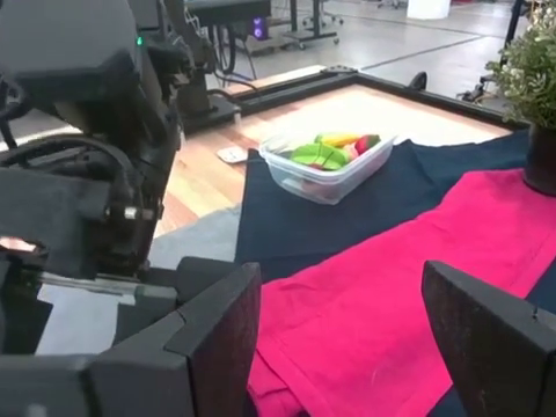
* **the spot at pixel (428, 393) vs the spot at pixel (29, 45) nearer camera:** the spot at pixel (29, 45)
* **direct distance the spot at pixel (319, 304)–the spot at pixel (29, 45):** 24.4 centimeters
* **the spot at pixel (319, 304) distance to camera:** 30.4 centimeters
